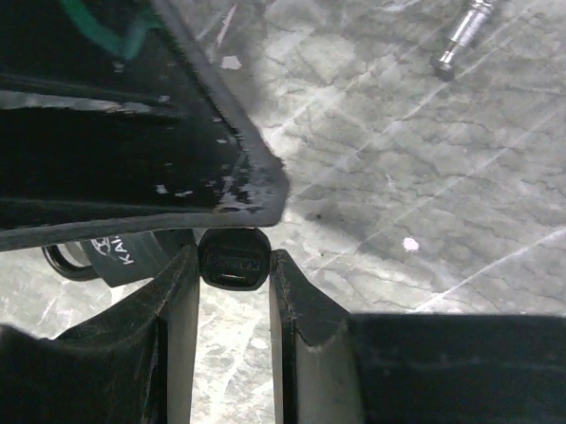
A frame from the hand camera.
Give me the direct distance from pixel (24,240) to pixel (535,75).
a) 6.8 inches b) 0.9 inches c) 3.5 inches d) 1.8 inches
a
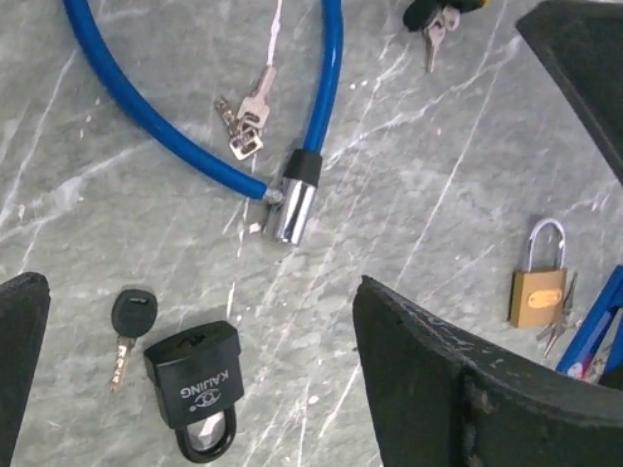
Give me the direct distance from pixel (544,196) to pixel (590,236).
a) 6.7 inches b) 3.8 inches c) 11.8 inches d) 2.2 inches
b
